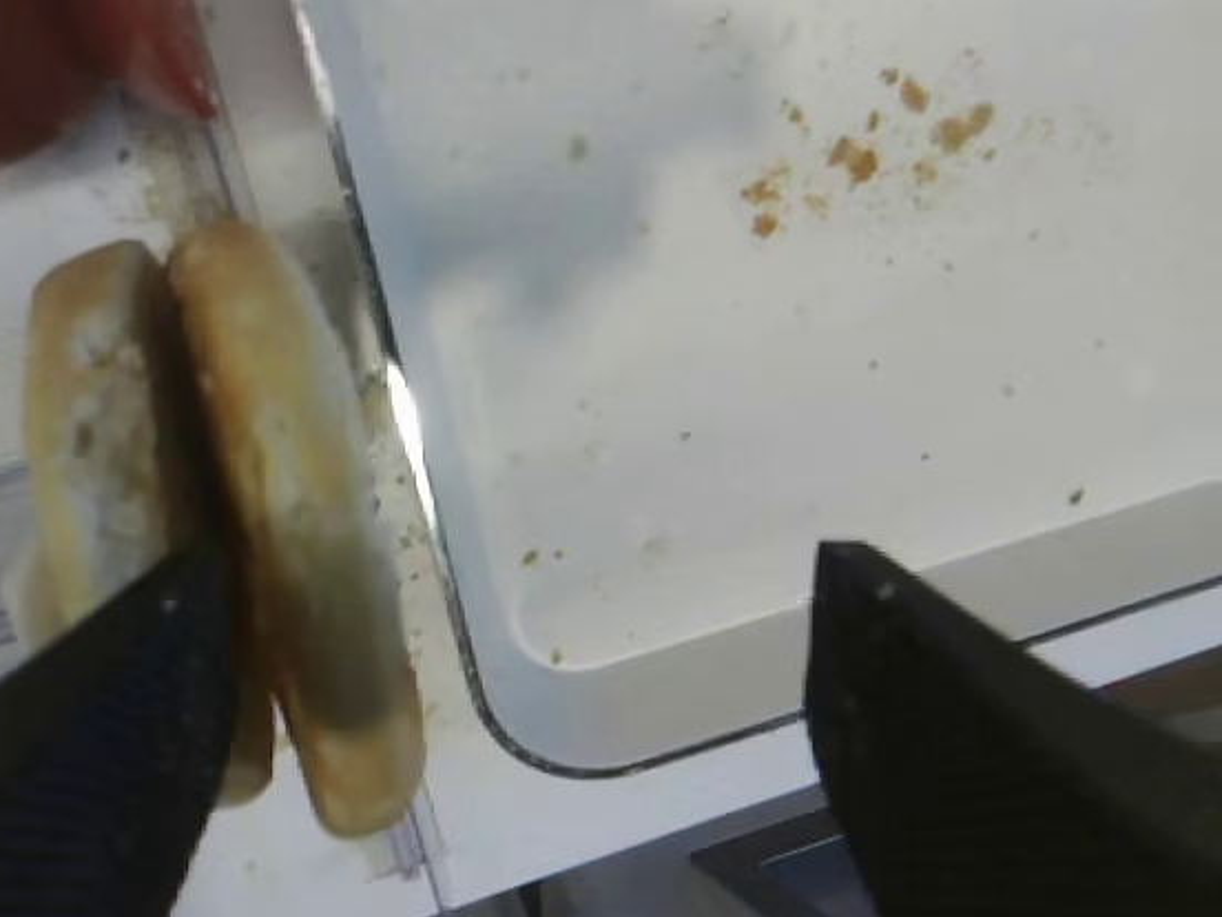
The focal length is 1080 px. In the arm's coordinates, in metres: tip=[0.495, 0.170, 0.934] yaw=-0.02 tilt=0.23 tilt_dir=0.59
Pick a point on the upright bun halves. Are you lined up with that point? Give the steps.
Upright bun halves: at (282, 514)
Where the gripper would land: (419, 390)
Error right in the picture ≈ -0.026 m
Error up in the picture ≈ 0.011 m (measured parallel to the ground, though from here the point appears below the landing spot)
Picture right, in the arm's axes = (cos(yaw), sin(yaw)) = (cos(-0.02), sin(-0.02)) = (1.000, -0.020)
Picture up, in the arm's axes = (-sin(yaw), cos(yaw)) = (0.020, 1.000)
Move = error right * picture right + error up * picture up = -0.026 * (1.000, -0.020) + 0.011 * (0.020, 1.000) = (-0.026, 0.012) m
Goal = tip + move = (0.495, 0.170) + (-0.026, 0.012) = (0.469, 0.182) m
Length of the move = sqrt((-0.026)^2 + 0.012^2) = 0.029 m
Lined up (within 0.02 m)? 0.029 >= 0.02, so no
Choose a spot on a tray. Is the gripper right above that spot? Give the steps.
Tray: at (691, 692)
Where the gripper would land: (419, 390)
Error right in the picture ≈ 0.057 m
Error up in the picture ≈ -0.069 m
Picture right, in the arm's axes = (cos(yaw), sin(yaw)) = (cos(-0.02), sin(-0.02)) = (1.000, -0.020)
Picture up, in the arm's axes = (-sin(yaw), cos(yaw)) = (0.020, 1.000)
Move = error right * picture right + error up * picture up = 0.057 * (1.000, -0.020) + (-0.069) * (0.020, 1.000) = (0.056, -0.070) m
Goal = tip + move = (0.495, 0.170) + (0.056, -0.070) = (0.551, 0.100) m
Length of the move = sqrt(0.056^2 + (-0.070)^2) = 0.090 m
Lined up (within 0.02 m)? 0.090 >= 0.02, so no
